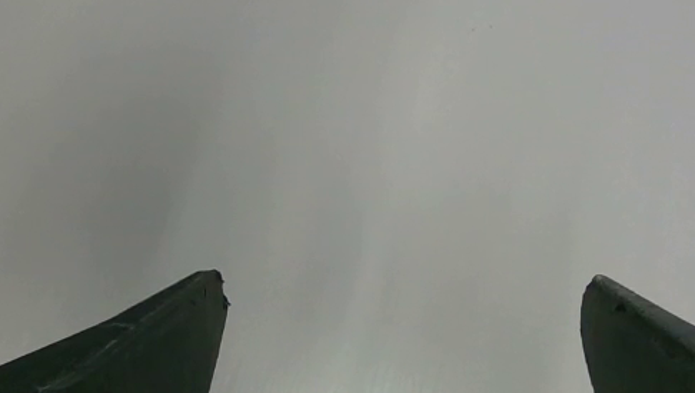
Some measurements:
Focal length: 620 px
From the camera's viewpoint, the farther of the spot at pixel (x=96, y=293) and the spot at pixel (x=411, y=289) is the spot at pixel (x=411, y=289).
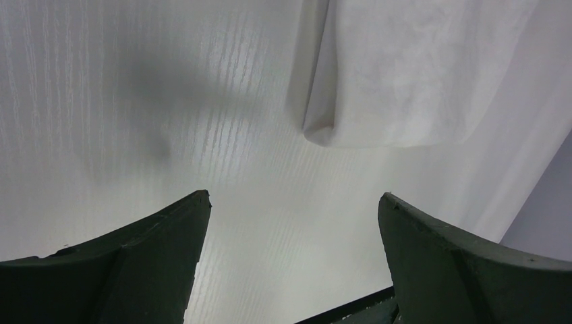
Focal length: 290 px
From the camera's viewpoint, the farther of the spot at pixel (x=295, y=129) and the spot at pixel (x=131, y=78) is the spot at pixel (x=295, y=129).
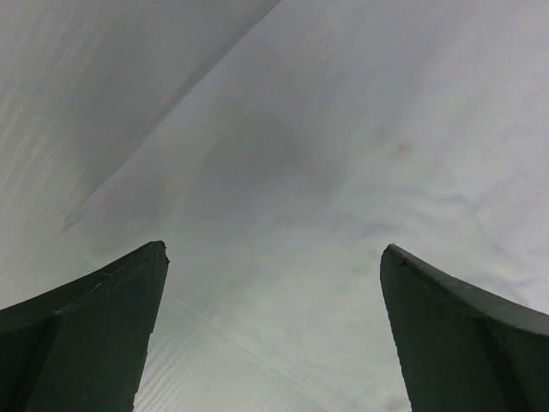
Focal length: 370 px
From the camera's viewpoint, the farther of the spot at pixel (x=537, y=394) and the spot at pixel (x=408, y=262) is the spot at pixel (x=408, y=262).
